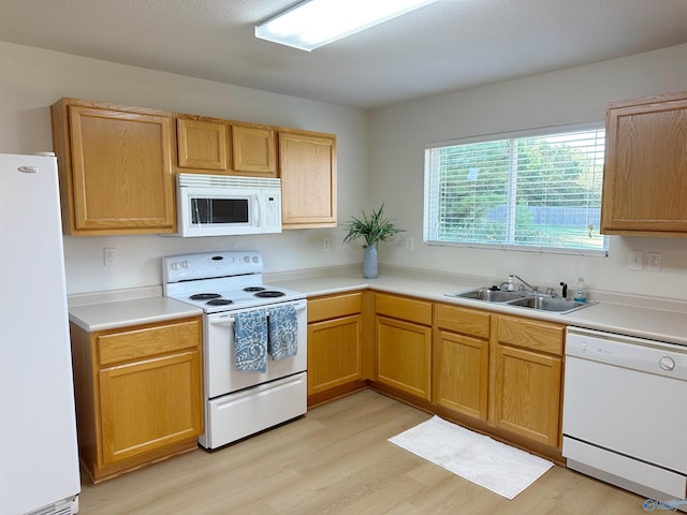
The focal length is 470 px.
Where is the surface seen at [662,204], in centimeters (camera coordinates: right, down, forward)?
(165, -27, 242)

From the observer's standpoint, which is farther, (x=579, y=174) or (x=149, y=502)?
(x=579, y=174)

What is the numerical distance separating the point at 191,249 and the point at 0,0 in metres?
1.70

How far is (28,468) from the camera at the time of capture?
2.09 m

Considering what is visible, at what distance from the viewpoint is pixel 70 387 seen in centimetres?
219

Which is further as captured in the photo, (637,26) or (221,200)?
(221,200)

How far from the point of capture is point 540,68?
9.93 ft

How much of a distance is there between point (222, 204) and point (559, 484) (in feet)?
8.32

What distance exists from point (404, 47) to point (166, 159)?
1525mm

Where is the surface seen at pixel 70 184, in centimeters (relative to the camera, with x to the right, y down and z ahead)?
(-146, -39, 251)

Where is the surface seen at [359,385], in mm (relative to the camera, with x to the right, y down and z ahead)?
(126, 1039, 3805)

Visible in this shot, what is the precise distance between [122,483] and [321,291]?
164cm

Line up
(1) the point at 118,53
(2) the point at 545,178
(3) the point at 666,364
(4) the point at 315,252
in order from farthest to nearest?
(4) the point at 315,252 → (2) the point at 545,178 → (1) the point at 118,53 → (3) the point at 666,364

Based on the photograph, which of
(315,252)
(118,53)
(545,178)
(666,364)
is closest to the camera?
(666,364)

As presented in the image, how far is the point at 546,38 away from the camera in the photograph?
2473mm

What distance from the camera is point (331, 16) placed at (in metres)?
2.11

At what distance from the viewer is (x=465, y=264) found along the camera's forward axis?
371 cm

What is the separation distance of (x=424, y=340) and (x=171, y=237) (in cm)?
188

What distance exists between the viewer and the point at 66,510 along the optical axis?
7.28 ft

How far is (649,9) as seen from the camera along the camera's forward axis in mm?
2117

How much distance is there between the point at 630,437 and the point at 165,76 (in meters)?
3.43

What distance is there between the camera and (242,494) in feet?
7.98

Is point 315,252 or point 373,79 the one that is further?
point 315,252
